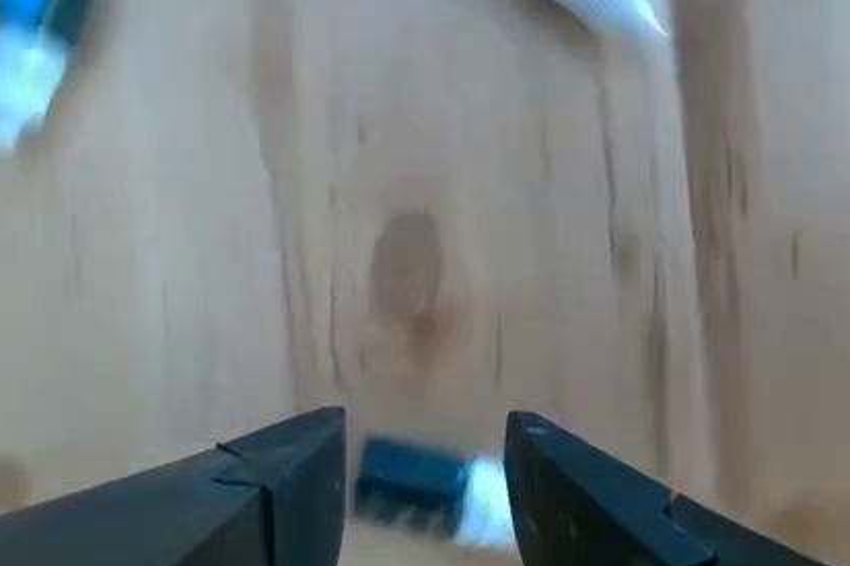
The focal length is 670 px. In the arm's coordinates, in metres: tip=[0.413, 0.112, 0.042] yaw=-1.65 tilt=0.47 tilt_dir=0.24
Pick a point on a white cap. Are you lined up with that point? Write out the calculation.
White cap: at (486, 505)
Spot straight below the gripper: (449, 419)
Error right in the picture ≈ 0.009 m
Error up in the picture ≈ -0.019 m
Picture right, in the arm's axes = (cos(yaw), sin(yaw)) = (cos(-1.65), sin(-1.65)) = (-0.079, -0.997)
Picture up, in the arm's axes = (-sin(yaw), cos(yaw)) = (0.997, -0.079)
Move = error right × picture right + error up × picture up = 0.009 × (-0.079, -0.997) + (-0.019) × (0.997, -0.079) = (-0.020, -0.007) m
New position = tip + move = (0.413, 0.112) + (-0.020, -0.007) = (0.393, 0.105) m
Distance to move = √((-0.020)² + (-0.007)²) = 0.021 m
Lined up (within 0.02 m)? 0.021 ≥ 0.02, so no
